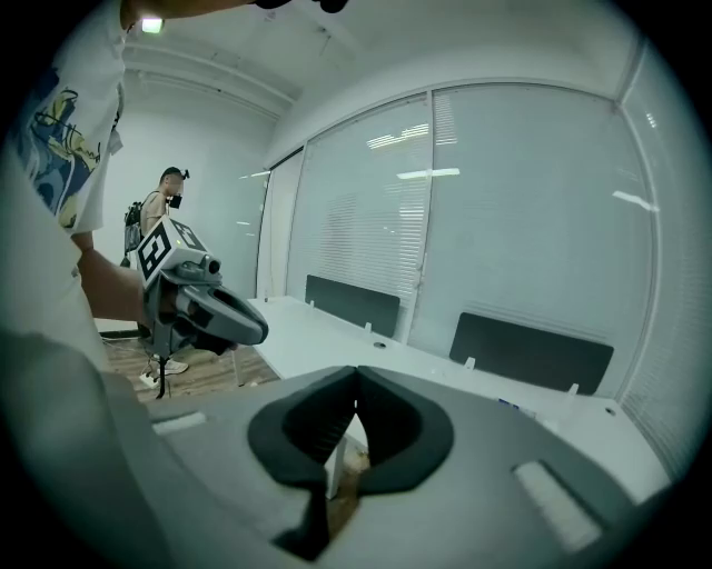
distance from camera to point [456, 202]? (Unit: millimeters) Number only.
686
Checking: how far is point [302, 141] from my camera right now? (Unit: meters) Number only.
1.526
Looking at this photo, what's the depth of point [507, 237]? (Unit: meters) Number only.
0.554
